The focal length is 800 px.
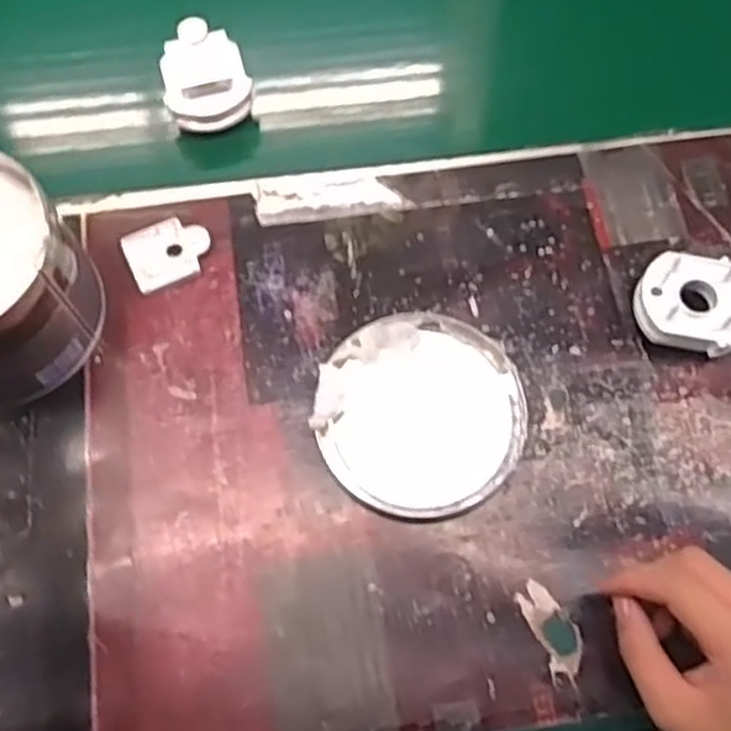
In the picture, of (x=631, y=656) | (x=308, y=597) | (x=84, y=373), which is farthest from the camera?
(x=84, y=373)

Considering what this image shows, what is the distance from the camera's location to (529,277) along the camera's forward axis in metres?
0.545

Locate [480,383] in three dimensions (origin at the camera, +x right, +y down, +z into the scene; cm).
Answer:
(7.5, 1.2, 51.8)

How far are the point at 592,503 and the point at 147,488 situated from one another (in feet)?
0.894

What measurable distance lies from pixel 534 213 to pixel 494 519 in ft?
0.716

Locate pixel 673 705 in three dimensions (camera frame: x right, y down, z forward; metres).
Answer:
(0.156, 0.172, 0.410)

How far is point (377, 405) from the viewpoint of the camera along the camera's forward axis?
515mm

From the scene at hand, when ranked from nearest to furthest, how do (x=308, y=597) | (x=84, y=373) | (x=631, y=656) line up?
(x=631, y=656) → (x=308, y=597) → (x=84, y=373)

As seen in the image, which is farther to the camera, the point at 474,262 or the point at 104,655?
the point at 474,262

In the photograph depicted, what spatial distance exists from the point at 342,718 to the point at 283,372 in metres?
0.209

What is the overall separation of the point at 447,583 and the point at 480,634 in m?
0.033

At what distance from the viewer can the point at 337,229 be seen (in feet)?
1.835

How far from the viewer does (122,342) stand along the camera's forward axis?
1.726 feet

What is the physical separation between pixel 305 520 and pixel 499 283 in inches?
8.04

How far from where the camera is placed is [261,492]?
494 mm

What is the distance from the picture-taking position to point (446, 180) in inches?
22.60

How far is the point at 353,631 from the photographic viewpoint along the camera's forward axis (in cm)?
46.4

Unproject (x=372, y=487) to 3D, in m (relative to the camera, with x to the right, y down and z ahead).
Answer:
(0.004, 0.075, 0.495)

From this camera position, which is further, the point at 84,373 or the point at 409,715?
the point at 84,373

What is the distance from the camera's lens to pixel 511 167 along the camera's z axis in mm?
577

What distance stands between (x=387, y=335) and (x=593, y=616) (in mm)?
210

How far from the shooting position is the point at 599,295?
1.775 feet

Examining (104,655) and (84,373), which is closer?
(104,655)
